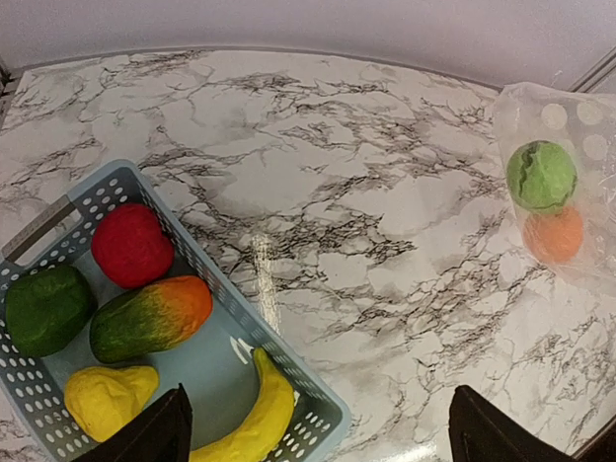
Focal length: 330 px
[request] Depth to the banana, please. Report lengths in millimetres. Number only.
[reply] 231
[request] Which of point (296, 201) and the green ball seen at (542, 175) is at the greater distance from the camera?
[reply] point (296, 201)
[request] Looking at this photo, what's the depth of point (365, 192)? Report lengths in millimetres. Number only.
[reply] 401
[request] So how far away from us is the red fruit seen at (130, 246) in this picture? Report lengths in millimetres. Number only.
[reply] 245
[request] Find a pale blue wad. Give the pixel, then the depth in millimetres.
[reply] Can't see any pale blue wad.
